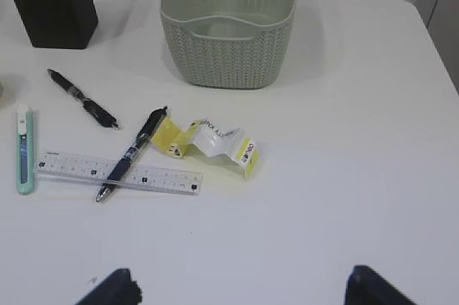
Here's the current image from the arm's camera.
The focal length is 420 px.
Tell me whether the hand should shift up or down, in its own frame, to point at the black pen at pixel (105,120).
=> Down
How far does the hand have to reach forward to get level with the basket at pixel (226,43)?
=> 39.0 centimetres
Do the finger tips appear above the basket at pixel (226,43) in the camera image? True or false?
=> False
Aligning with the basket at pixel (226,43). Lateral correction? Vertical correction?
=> 0.5 centimetres left and 2.8 centimetres up
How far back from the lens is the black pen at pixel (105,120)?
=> 47.9 centimetres
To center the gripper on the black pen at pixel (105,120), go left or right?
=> Left
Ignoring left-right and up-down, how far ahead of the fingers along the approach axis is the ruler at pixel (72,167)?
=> 29.9 centimetres
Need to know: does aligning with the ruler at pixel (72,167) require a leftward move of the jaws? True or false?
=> True
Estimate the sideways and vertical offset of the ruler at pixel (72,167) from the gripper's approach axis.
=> 15.9 centimetres left and 8.0 centimetres down
